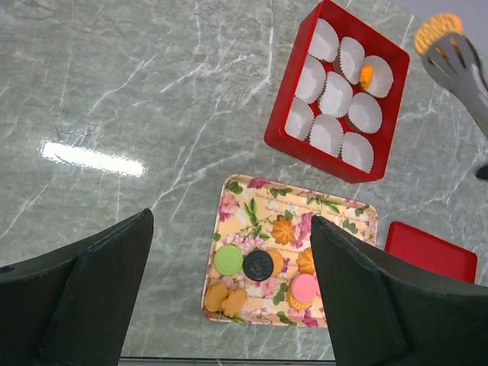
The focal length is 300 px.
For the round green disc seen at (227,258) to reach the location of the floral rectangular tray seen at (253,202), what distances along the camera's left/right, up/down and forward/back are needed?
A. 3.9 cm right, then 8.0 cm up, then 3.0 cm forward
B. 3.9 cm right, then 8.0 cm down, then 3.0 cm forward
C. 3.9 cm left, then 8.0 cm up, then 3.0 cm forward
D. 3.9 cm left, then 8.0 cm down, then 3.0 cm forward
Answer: A
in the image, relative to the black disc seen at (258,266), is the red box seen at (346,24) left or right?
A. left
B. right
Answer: B
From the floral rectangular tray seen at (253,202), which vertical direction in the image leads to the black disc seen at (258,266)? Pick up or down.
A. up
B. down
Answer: B
